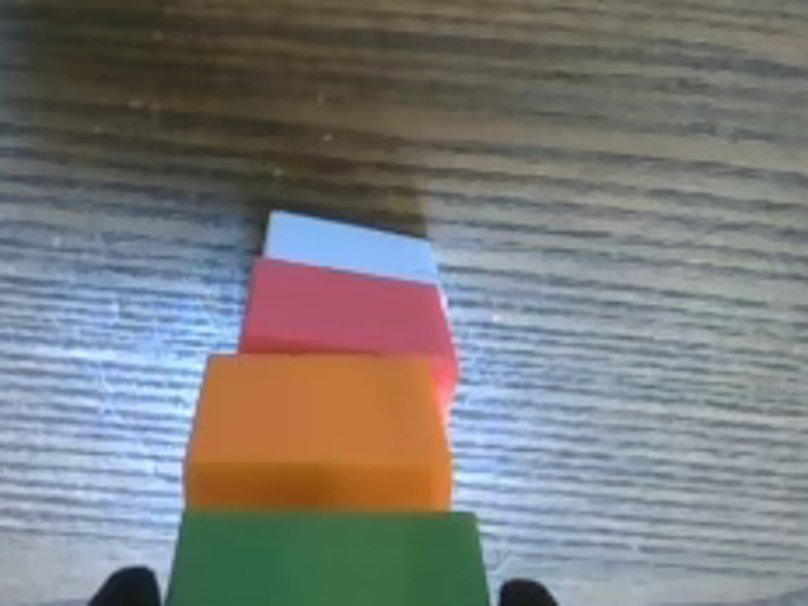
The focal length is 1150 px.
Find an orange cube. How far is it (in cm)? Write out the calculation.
Location: (323, 436)
Edges: (194, 432), (445, 432)
Apparent span = 445 - 194 = 251 px
True span ≈ 2.6 cm
Distance from the camera = focal length × true span / apparent span = 1150 × 2.6 / 251 = 11.9 cm
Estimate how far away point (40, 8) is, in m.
0.171
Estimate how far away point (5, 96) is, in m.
0.176
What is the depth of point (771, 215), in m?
0.182
